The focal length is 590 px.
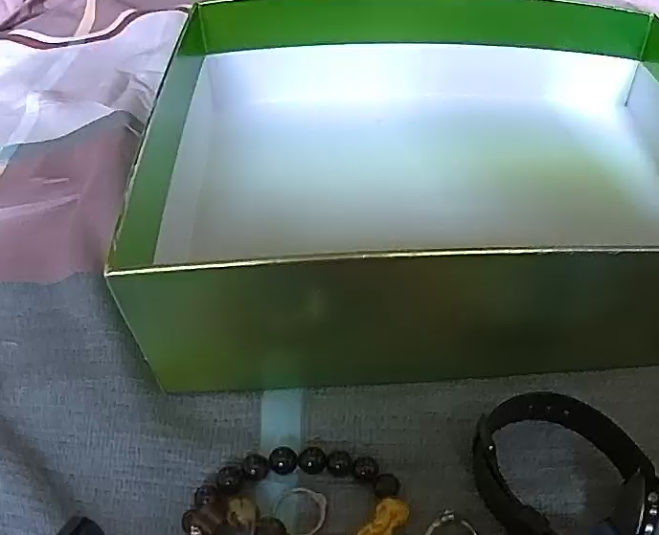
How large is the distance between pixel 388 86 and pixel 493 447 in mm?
228

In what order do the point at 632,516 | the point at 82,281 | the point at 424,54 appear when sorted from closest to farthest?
the point at 632,516, the point at 82,281, the point at 424,54

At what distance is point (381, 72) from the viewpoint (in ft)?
1.105

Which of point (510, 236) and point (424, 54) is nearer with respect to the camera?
point (510, 236)

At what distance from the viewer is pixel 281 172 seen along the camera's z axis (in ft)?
1.004

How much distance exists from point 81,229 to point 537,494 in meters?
0.243

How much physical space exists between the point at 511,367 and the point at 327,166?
5.81 inches

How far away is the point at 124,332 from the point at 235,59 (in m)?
0.175

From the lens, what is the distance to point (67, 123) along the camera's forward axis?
0.351 meters

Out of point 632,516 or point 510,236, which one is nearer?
point 632,516

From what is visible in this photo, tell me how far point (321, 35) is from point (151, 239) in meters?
0.172

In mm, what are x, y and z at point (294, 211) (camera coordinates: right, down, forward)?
(-17, -28, 286)

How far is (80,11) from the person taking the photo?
47.7 cm

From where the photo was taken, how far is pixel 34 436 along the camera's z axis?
0.686 ft

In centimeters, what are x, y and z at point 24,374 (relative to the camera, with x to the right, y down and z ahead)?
(-13.3, 4.2, 22.9)

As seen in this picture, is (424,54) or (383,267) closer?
(383,267)

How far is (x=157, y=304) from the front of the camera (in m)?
0.180

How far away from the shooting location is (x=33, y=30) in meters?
0.459

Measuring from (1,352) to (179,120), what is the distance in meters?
0.135

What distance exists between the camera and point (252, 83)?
0.339 metres

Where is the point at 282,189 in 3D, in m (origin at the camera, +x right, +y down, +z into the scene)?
(-0.024, -0.039, 0.296)

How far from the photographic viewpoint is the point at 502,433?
20.7cm

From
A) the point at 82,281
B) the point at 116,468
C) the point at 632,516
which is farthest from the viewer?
the point at 82,281
